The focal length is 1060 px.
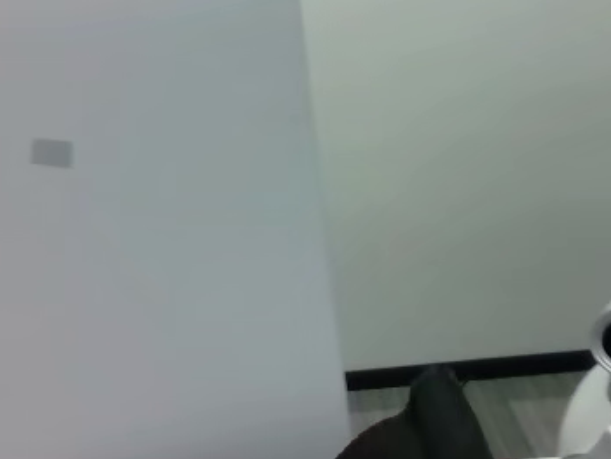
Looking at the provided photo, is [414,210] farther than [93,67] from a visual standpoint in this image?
Yes

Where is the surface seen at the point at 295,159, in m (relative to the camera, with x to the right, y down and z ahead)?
(-0.007, -0.053, 0.798)

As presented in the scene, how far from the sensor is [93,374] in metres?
0.81

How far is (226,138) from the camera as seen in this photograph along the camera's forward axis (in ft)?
2.59

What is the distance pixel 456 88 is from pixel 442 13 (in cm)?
17.8

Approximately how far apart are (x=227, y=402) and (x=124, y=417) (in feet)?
0.26

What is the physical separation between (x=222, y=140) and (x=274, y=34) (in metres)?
0.09

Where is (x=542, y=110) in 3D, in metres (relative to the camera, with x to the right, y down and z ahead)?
(0.550, -0.277, 2.485)

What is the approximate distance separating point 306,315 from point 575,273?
1.97m

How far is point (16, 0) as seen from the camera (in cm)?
75.6

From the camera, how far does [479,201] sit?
8.404ft

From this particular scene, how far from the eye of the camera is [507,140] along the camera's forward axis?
8.224 ft

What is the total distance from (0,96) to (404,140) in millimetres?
1784

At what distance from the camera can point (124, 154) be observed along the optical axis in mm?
785

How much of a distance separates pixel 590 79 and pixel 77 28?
1.90 m

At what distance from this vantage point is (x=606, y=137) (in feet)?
8.28

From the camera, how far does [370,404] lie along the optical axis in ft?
9.19

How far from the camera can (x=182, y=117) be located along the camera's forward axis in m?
0.78

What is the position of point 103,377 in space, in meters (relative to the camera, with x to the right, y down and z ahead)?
(-0.154, 0.113, 0.815)

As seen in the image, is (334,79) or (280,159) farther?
(334,79)
